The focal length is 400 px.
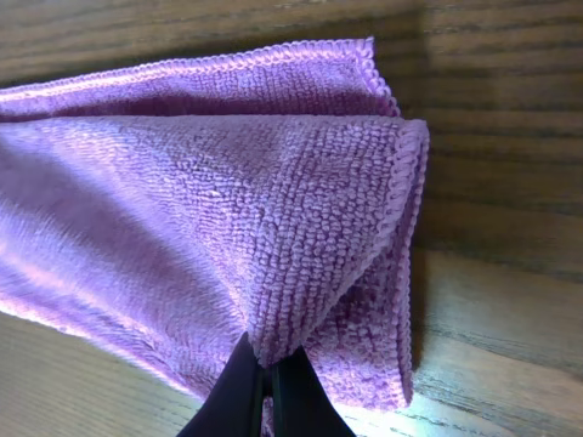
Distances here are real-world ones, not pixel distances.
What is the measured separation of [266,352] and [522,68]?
0.09 meters

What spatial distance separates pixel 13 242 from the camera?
153mm

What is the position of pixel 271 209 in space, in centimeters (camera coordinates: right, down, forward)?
(-0.5, -0.2, 9.1)

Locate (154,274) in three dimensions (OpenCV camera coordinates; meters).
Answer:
(-0.047, 0.019, 0.133)

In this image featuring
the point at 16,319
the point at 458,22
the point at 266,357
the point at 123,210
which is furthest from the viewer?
the point at 16,319

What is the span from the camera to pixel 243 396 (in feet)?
0.20

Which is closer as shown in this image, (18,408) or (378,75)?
(378,75)

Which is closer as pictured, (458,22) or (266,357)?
(266,357)

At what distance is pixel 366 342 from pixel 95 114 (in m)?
0.13

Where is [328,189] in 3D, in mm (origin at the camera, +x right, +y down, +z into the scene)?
(8, -7, 92)

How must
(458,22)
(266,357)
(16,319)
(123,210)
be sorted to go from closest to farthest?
(266,357) → (458,22) → (123,210) → (16,319)

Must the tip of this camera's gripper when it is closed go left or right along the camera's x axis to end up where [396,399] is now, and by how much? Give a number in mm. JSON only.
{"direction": "right", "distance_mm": 36}

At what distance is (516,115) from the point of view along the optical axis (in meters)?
0.10

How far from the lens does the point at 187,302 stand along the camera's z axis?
0.13m

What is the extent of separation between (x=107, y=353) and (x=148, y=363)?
0.03 meters

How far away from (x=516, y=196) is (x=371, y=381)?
0.06 meters

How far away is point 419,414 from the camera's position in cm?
12.1

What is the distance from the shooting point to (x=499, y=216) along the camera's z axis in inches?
4.11

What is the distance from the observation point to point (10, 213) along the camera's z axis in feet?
0.49

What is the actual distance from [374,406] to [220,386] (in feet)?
0.22

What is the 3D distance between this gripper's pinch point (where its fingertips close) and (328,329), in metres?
0.02

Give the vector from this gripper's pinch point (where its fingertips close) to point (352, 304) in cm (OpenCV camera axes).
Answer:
(2.2, -1.3, 0.6)

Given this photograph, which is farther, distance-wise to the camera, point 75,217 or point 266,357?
point 75,217

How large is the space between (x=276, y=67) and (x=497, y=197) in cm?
7.0

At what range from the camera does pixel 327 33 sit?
11.3cm

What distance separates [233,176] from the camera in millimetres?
98

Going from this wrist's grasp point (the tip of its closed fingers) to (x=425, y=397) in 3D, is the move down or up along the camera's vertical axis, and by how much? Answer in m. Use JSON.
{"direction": "down", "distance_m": 0.019}
